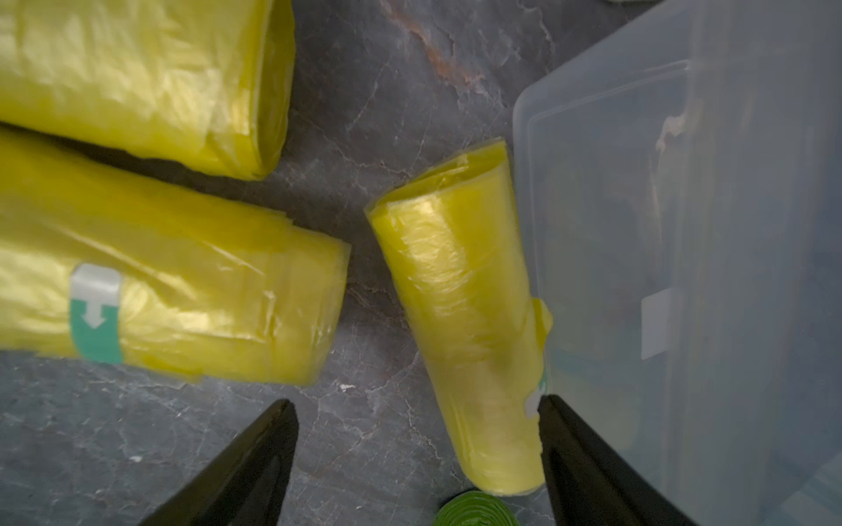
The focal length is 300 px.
Operator: what's the in-plane offset to the yellow roll at (445,222) from the tool tip's line
Robot: 1 cm to the right and 6 cm up
Operator: what's the in-plane offset to the teal sticker at (94,282) from the tool tip's line
Robot: 8 cm to the left and 5 cm up
Operator: Along the direction of approach, how far does the yellow roll at (445,222) lie ahead of the tips?
Robot: 2 cm
